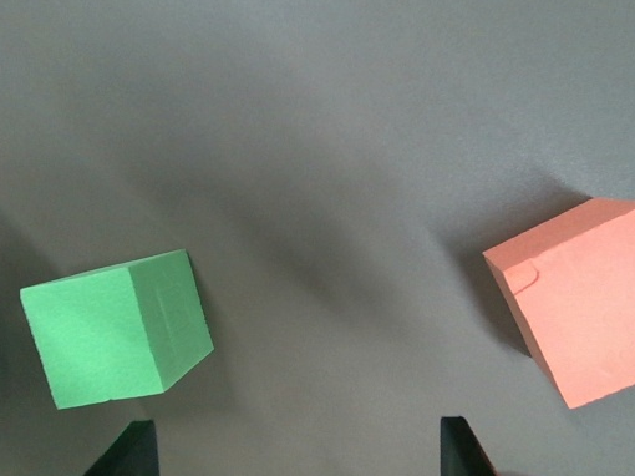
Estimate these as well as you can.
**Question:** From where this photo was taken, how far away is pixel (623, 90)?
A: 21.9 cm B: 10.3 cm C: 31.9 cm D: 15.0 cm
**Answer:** A

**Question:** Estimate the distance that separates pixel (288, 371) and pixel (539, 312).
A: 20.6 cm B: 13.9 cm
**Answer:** B

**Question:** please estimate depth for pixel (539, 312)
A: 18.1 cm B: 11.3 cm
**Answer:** A

